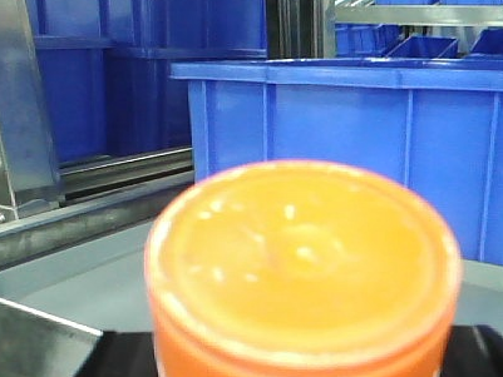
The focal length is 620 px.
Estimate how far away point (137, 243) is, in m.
0.581
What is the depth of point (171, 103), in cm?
92.7
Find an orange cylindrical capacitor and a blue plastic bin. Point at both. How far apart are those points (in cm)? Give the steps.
Orange cylindrical capacitor: at (302, 284), depth ~ 8.6 cm
Blue plastic bin: at (388, 134), depth ~ 53.2 cm
Gap across the image ~ 11.0 cm
Depth gap = 53.2 - 8.6 = 44.6 cm
Straight-line distance = sqrt(gap across the image**2 + depth gap**2) = sqrt(11.0**2 + 44.6**2) = 45.9 cm
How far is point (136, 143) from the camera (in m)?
0.945
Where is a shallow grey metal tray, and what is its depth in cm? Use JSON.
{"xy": [75, 284], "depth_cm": 50.0}
